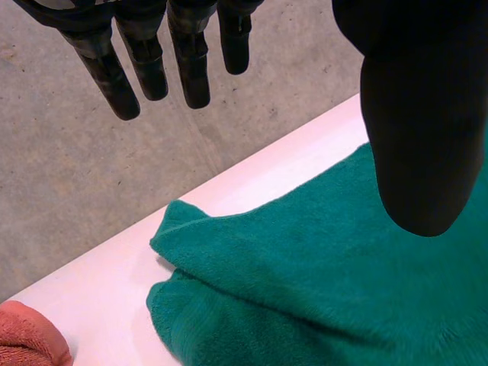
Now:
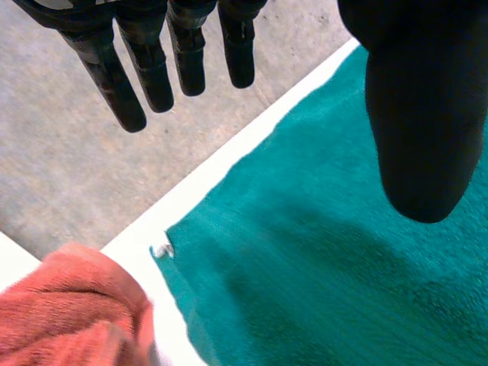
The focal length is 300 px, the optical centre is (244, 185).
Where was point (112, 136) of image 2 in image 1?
[66, 179]
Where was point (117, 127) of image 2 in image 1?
[73, 172]
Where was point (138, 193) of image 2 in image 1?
[80, 235]
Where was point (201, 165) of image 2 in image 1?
[146, 217]
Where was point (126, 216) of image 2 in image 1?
[63, 255]
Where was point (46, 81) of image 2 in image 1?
[12, 123]
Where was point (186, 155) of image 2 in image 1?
[134, 207]
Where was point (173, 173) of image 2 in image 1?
[118, 221]
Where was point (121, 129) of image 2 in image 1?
[77, 175]
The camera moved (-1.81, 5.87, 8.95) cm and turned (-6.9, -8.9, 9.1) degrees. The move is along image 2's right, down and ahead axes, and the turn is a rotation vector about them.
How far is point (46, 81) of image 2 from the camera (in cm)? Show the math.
Match in image 1: (12, 123)
Lens distortion: small
Without the rotation = (12, 123) rotated by (6.9, 8.9, -9.1) degrees = (66, 124)
Shift in y = 124 - 81 = 43 px
Pixels from centre = 124 - 185 = -61 px
Depth = (focal length * move down - pixels from centre * move ahead) / shift = (300 * 5.87 - (-61) * 8.95) / 43 = (1761 - (-545.95)) / 43 = 2306.95 / 43 = 53.6 cm
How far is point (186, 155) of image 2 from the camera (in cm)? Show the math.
Match in image 1: (134, 207)
Lens distortion: small
Without the rotation = (134, 207) rotated by (6.9, 8.9, -9.1) degrees = (186, 183)
Shift in y = 183 - 155 = 28 px
Pixels from centre = 183 - 185 = -2 px
Depth = (focal length * move down - pixels from centre * move ahead) / shift = (300 * 5.87 - (-2) * 8.95) / 28 = (1761 - (-17.9)) / 28 = 1778.9 / 28 = 63.5 cm
